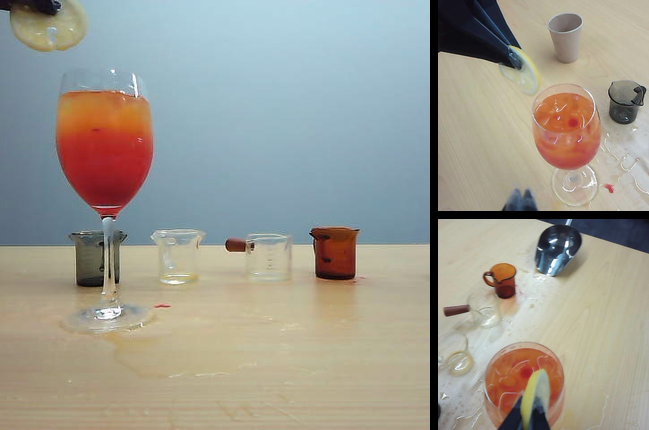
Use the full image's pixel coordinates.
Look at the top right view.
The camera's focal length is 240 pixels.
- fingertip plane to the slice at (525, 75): 14 centimetres
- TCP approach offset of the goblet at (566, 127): 14 centimetres
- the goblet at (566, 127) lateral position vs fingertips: 3 centimetres right
